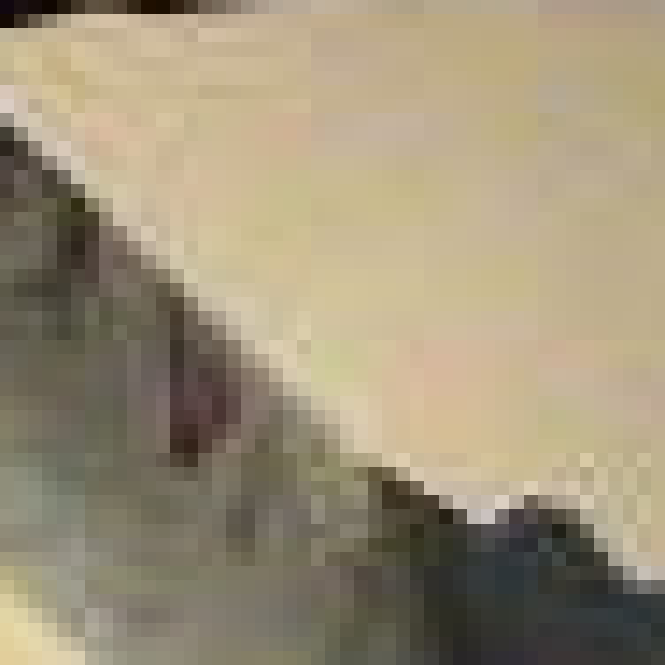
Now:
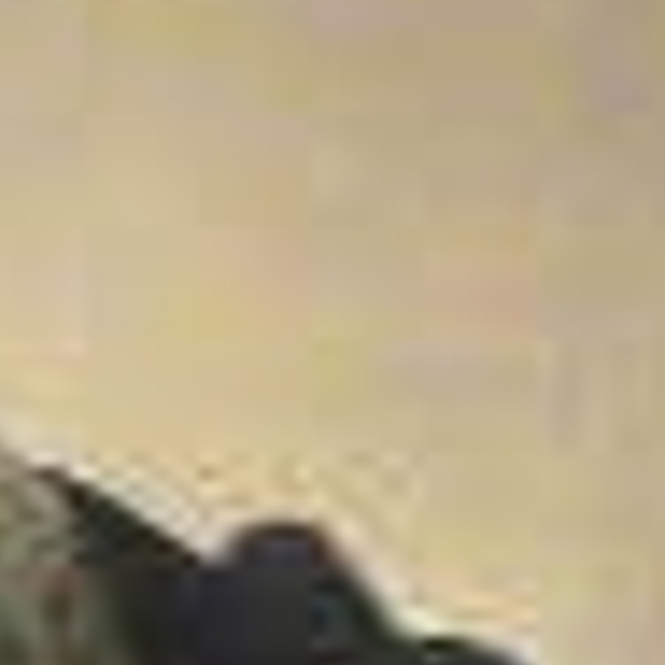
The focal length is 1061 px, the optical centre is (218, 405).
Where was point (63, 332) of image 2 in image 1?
[365, 362]
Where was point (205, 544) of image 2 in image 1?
[481, 516]
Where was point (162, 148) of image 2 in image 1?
[443, 226]
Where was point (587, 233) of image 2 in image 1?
out of view
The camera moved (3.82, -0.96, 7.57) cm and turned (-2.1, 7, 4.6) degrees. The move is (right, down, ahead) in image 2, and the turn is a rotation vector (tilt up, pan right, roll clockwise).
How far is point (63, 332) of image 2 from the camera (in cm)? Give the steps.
Same point in image 1: (365, 362)
Lens distortion: small
Without the rotation = (365, 362) rotated by (2.1, -7, -4.6) degrees = (229, 317)
Parallax in x = 229 - 63 = 166 px
Pixels from centre = 229 - 218 = 11 px
Depth = (focal length * move right - pixels from centre * move ahead) / parallax = (1061 * 3.82 - 11 * 7.57) / 166 = (4053.02 - 83.27) / 166 = 3969.75 / 166 = 23.9 cm
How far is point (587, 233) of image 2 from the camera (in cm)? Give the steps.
Same point in image 1: out of view, so can't triangulate
Estimated depth: about 18.5 cm
